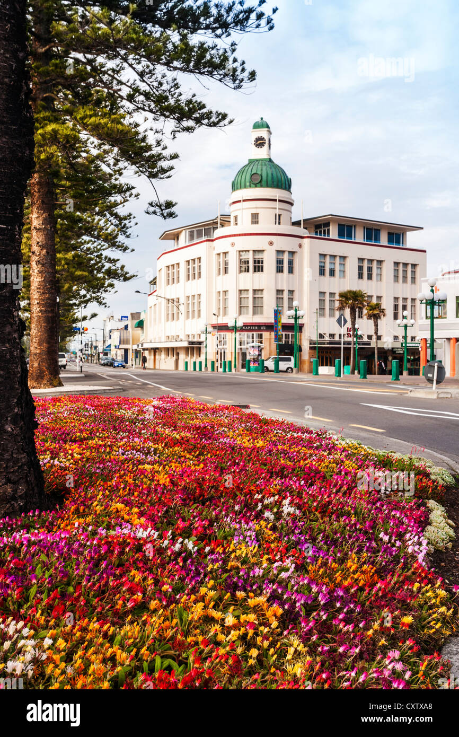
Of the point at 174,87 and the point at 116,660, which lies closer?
the point at 116,660

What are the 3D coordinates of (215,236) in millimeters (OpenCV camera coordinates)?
(-1812, -17733, 73312)

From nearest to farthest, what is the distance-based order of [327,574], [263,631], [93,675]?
[93,675] < [263,631] < [327,574]

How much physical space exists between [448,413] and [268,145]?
231 ft

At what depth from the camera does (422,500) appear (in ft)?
16.6

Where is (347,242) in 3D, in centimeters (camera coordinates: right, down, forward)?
(1641, -1759, 7606)

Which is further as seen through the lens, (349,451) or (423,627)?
(349,451)

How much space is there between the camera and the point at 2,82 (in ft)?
12.3

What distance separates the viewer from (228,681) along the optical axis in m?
2.20

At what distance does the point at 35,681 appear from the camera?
6.84ft

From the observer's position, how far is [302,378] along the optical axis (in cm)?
3441

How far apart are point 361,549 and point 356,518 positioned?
492 millimetres

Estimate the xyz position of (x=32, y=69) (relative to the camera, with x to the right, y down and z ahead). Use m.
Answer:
(-5.26, -7.99, 14.60)

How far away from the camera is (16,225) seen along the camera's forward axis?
3.84 meters

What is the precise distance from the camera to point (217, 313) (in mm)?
73375

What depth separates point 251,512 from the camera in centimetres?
401

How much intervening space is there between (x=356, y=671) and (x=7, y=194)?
3587 millimetres

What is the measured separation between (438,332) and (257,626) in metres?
41.7

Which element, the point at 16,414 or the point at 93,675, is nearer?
the point at 93,675

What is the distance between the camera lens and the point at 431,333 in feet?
81.9

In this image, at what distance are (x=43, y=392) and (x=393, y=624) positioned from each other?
546 inches

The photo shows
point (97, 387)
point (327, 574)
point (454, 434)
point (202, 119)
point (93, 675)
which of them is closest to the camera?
point (93, 675)

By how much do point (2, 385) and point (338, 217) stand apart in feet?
254
